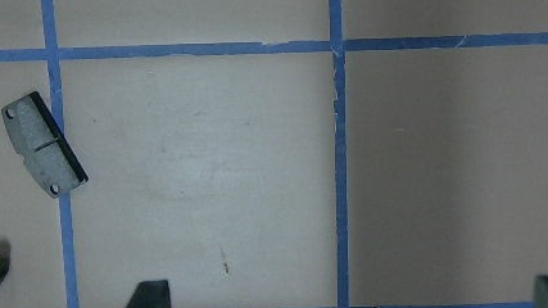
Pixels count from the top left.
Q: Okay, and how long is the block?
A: 89 millimetres
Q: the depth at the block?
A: 506 millimetres
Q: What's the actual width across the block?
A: 40 millimetres
